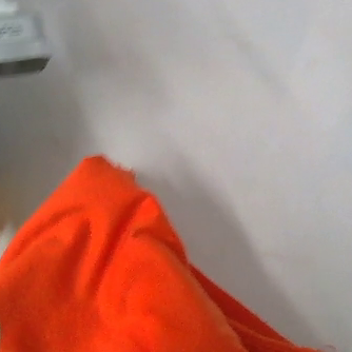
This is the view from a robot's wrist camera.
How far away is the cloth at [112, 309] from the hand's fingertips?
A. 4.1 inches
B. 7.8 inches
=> A
